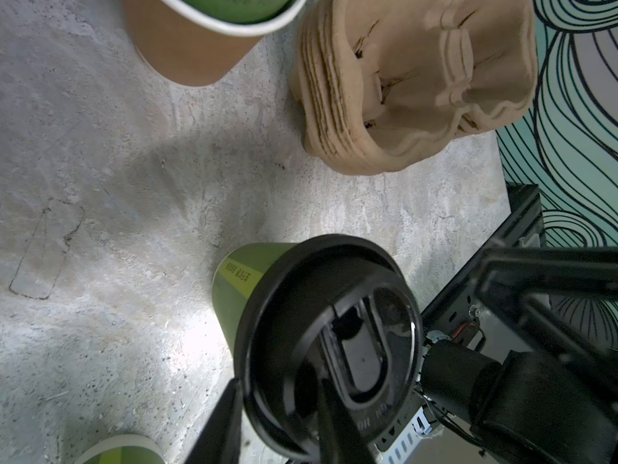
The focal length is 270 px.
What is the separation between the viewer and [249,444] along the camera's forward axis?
0.214 m

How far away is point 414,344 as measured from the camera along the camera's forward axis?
12.0 cm

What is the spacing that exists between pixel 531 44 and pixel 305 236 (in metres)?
0.237

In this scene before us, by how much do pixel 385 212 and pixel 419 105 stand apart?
0.100m

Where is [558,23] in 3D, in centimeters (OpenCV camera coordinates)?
(28.6, -22.6, 35.9)

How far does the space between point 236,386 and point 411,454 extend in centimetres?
34.8

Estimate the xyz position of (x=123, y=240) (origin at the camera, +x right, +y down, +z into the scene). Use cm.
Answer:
(-11.8, 0.5, 15.6)

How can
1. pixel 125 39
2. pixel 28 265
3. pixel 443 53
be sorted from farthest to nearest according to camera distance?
pixel 443 53, pixel 125 39, pixel 28 265

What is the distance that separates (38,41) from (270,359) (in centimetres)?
19.4

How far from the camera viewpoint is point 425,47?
19.5 centimetres

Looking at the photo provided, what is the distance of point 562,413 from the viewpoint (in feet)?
0.678

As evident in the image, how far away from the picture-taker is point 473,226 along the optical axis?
0.370 metres

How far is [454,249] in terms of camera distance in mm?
352

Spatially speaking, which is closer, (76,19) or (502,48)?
(76,19)

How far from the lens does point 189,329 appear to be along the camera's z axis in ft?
0.597

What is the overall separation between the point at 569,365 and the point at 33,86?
0.263 metres

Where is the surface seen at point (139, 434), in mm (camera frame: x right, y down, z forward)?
(-117, 130, 167)

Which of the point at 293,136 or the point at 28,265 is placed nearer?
the point at 28,265

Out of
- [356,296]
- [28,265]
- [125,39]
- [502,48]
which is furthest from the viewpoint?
[502,48]

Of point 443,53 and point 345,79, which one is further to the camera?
point 443,53

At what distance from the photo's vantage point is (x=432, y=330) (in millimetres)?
323

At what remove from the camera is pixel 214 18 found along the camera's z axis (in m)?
0.094
